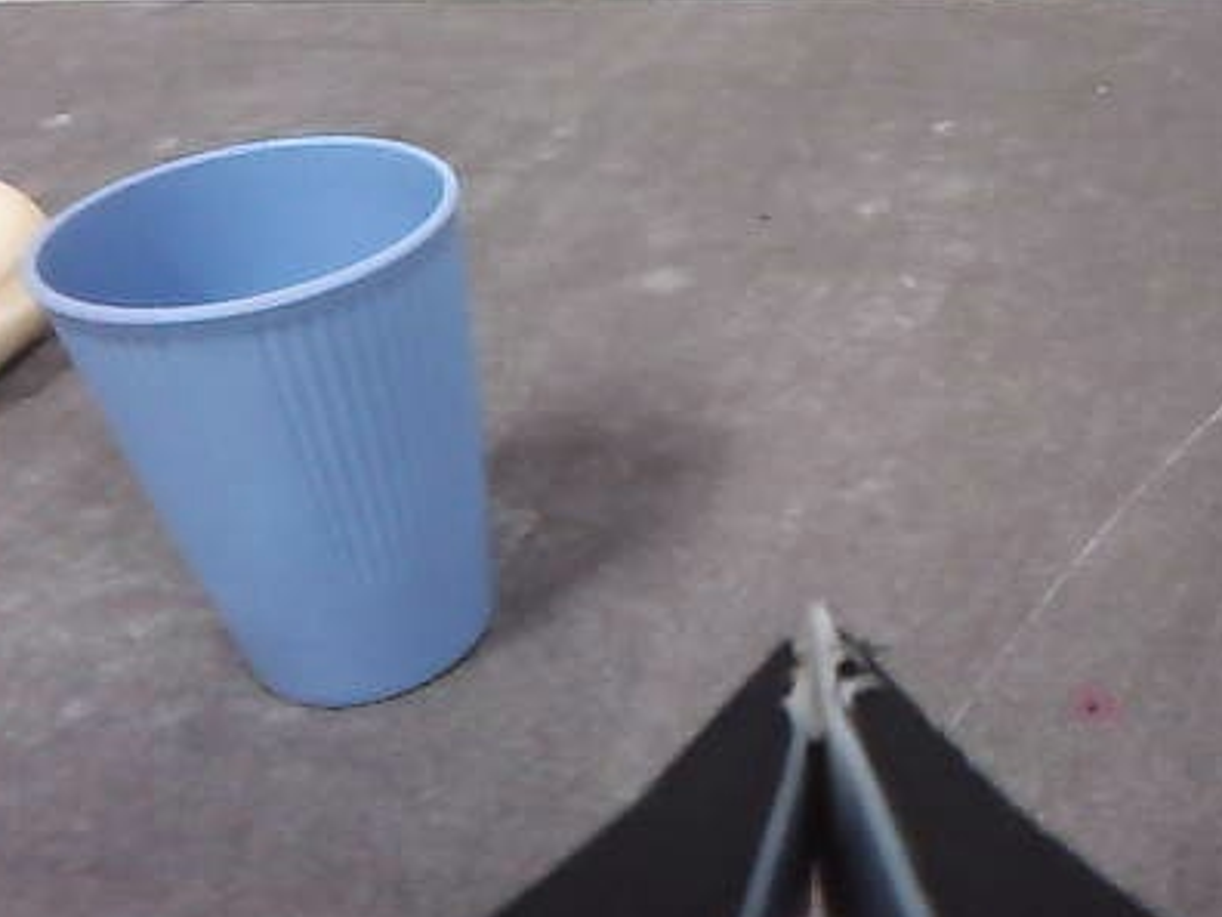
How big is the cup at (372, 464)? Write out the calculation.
Real span ≈ 12.9 cm
Opposite edges: (198, 155), (473, 642)
Span in pixels = √((473 - 198)² + (642 - 155)²) = 559 px
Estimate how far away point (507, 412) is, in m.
0.413
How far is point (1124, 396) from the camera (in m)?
0.395
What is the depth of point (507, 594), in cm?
34.0
